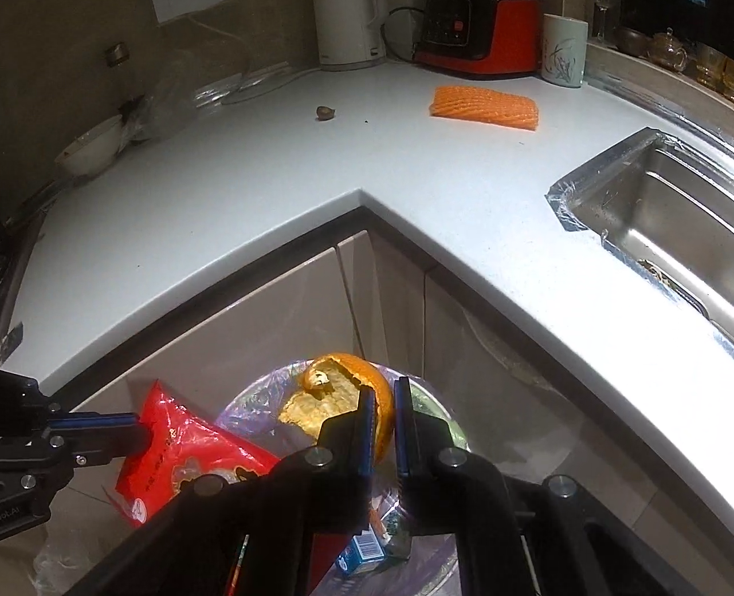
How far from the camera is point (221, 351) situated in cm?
32.1

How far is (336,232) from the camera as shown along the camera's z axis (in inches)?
12.72

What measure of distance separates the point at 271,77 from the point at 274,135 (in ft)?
1.334

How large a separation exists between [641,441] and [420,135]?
0.354 m

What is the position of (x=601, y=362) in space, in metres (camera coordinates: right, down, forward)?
(0.129, 0.036, 0.162)

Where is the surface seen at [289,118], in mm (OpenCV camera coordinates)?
(-113, -257, 453)

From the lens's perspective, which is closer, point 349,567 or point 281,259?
point 281,259

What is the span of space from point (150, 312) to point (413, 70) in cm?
63.0

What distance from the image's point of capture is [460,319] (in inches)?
11.13

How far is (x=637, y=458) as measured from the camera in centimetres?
16.0

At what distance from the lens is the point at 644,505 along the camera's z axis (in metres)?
0.163

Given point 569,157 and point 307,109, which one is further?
point 307,109

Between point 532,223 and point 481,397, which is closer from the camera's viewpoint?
point 532,223

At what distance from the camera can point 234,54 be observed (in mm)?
594

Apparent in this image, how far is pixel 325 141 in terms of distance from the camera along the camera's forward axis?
372 mm

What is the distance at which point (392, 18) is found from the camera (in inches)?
22.71

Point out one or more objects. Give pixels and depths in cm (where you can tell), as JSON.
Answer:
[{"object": "small blue carton", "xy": [365, 551], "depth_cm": 35.5}, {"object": "small bowl", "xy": [90, 153]}, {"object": "orange peel", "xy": [328, 402], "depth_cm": 13.6}, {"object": "steel sink", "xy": [717, 261]}]

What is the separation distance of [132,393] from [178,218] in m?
0.176
